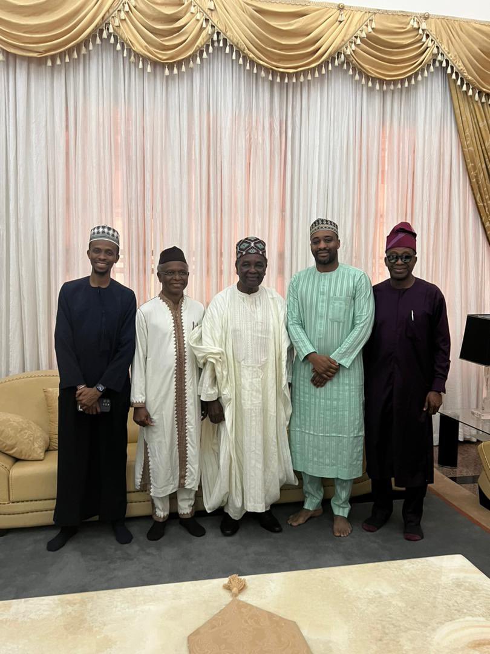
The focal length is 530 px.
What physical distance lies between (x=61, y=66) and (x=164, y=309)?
2081 millimetres

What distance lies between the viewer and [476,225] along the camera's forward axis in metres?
4.44

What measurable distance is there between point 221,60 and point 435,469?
3367mm

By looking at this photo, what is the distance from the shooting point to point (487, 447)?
3.12 m

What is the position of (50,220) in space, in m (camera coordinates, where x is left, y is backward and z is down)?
(1.37, -3.70, -0.75)

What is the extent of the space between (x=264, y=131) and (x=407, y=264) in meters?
1.81

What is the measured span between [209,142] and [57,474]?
256 centimetres

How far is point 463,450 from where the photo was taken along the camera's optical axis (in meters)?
4.34

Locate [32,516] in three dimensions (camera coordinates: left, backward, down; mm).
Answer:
(1135, -2805, 1009)

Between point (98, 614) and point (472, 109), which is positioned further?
point (472, 109)

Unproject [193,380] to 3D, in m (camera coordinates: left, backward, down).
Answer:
(0.27, -2.76, 0.28)

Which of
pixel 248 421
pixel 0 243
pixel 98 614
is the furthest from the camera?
pixel 0 243

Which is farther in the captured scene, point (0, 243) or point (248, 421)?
point (0, 243)

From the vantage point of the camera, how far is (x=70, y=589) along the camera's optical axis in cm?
230

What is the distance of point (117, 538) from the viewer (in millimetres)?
2725

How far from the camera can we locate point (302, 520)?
9.64 ft

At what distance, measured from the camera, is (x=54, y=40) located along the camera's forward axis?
3449mm

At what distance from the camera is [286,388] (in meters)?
2.84

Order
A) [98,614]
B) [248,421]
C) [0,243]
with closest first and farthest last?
[98,614], [248,421], [0,243]

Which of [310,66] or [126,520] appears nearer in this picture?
[126,520]

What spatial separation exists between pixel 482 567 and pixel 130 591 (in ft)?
5.80

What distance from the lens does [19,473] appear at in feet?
9.05

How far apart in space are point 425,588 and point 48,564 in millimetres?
1764
